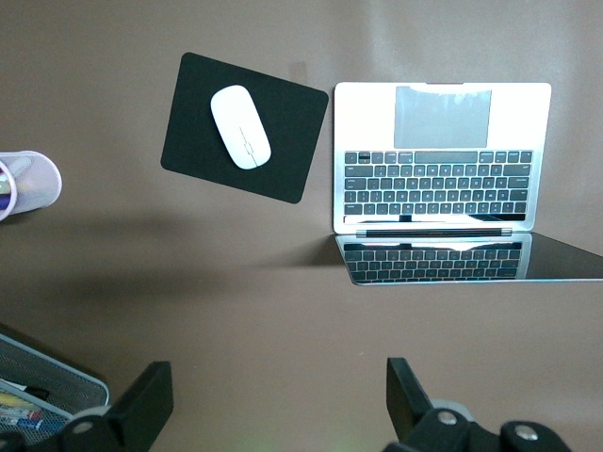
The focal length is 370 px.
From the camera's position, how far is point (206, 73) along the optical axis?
1.611ft

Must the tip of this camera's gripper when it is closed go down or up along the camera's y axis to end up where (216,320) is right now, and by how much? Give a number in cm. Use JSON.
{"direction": "down", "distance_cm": 7.8}

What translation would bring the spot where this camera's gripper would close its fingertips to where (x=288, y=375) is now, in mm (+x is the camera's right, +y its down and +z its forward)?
(-15, 173, 425)

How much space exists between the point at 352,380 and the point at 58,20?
66.7 cm

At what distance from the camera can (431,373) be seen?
594 mm

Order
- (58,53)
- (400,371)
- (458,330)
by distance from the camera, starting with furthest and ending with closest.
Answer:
(458,330), (58,53), (400,371)

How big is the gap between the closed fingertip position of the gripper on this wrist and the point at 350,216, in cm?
38.6

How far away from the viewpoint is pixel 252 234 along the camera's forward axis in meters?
0.54

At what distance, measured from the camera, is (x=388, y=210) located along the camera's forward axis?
21.00 inches

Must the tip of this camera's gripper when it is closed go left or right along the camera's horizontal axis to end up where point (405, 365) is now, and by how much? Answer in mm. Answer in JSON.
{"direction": "right", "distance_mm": 50}

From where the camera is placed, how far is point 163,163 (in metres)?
0.52

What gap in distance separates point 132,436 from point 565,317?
668 millimetres

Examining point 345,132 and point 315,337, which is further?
point 315,337

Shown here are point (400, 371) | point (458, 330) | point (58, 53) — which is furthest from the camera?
point (458, 330)

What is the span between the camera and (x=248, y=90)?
49.7 cm

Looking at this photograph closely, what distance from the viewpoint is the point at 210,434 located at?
60.7cm

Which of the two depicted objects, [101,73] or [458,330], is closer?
[101,73]

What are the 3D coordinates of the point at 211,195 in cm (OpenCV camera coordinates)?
(-13.4, -5.0, 52.6)

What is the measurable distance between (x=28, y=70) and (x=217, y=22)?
261 millimetres

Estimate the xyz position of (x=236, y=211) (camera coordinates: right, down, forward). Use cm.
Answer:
(-9.8, -2.7, 53.2)

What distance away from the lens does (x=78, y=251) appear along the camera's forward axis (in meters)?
0.54

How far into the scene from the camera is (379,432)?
24.18 inches

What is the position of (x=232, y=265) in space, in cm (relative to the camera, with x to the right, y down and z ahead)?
(-10.8, 5.2, 54.9)

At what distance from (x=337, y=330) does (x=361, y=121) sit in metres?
0.32

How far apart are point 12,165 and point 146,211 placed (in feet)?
0.54

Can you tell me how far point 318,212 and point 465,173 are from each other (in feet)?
0.72

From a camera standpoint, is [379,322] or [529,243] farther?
[379,322]
